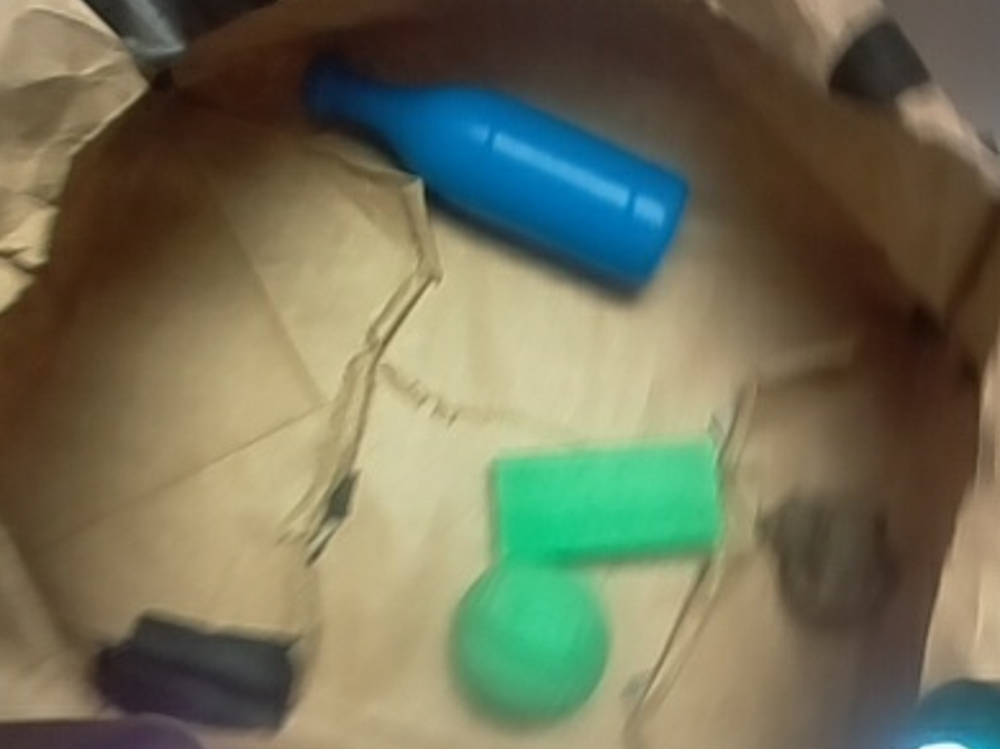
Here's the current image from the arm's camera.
In reality, the blue bottle at x=529, y=175 is 3.3 cm wide.
The green block at x=603, y=504 is approximately 3.2 cm in width.
From one end to the other, the blue bottle at x=529, y=175 is roughly 11.2 cm.
Physically, the green block at x=603, y=504 is about 6.1 cm in length.
